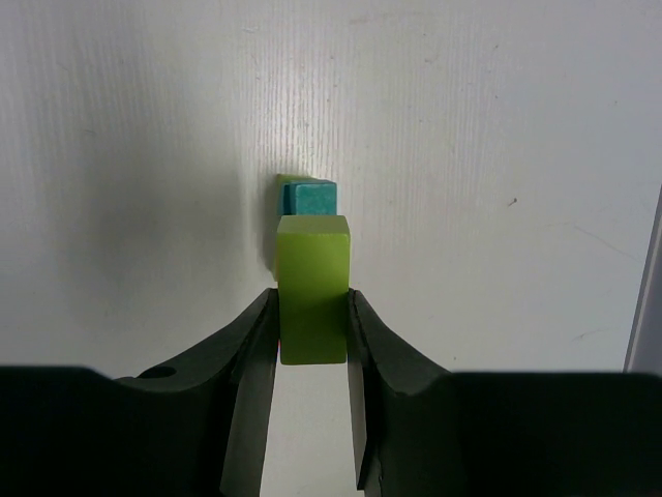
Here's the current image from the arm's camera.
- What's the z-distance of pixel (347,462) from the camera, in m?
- Approximately 0.378 metres.
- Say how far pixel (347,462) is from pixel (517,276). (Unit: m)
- Approximately 0.235 metres.
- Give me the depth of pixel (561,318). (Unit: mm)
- Approximately 400 millimetres.
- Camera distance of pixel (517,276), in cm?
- Approximately 37.3 centimetres.
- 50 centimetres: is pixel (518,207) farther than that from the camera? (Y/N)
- N.
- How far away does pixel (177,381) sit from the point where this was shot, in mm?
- Approximately 67 millimetres.
